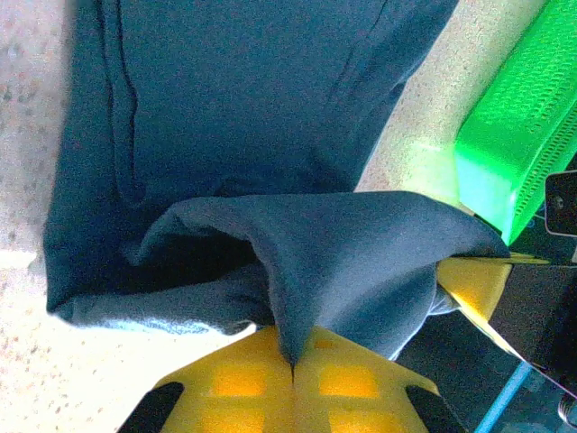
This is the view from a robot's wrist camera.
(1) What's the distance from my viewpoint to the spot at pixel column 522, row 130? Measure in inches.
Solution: 15.0 inches
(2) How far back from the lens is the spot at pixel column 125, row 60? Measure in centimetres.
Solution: 14.4 centimetres
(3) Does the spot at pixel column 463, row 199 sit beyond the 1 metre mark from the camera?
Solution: no
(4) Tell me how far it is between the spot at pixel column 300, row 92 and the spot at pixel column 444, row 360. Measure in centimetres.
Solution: 72.4 centimetres
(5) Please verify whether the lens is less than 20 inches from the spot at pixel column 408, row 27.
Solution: yes
